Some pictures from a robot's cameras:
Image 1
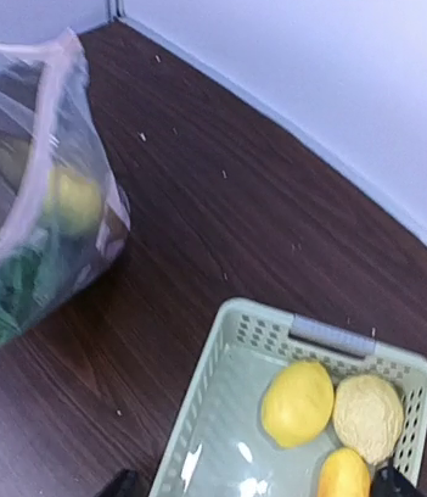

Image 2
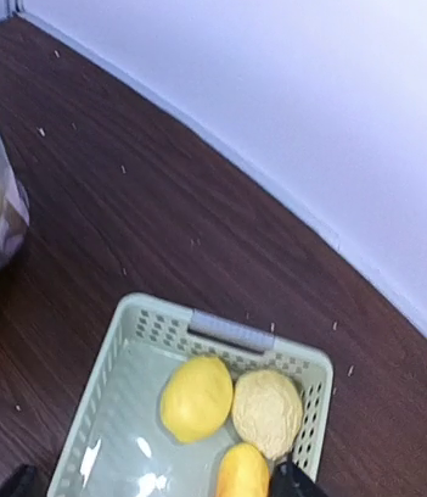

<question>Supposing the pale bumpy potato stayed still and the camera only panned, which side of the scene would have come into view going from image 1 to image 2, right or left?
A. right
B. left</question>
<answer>A</answer>
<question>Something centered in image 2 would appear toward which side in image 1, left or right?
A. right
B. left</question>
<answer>A</answer>
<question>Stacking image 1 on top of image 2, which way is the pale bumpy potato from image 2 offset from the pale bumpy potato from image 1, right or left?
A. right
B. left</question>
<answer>B</answer>
